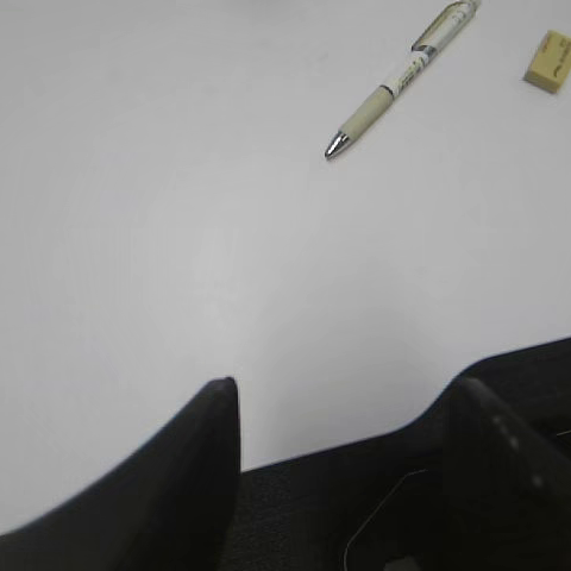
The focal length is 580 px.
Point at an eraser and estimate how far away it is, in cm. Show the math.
Pixel: (551, 64)
Opposite edges: (539, 87), (565, 36)
Size in the image = sqrt((565 - 539)**2 + (87 - 36)**2) = 57 px
Physical size ~ 3.4 cm
Depth = focal length * physical size / size in the image = 580 * 3.4 / 57 = 34.6 cm
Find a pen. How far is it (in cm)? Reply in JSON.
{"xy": [350, 130], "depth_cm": 33.2}
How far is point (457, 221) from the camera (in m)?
0.329
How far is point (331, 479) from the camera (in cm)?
97.4
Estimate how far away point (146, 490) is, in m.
0.077
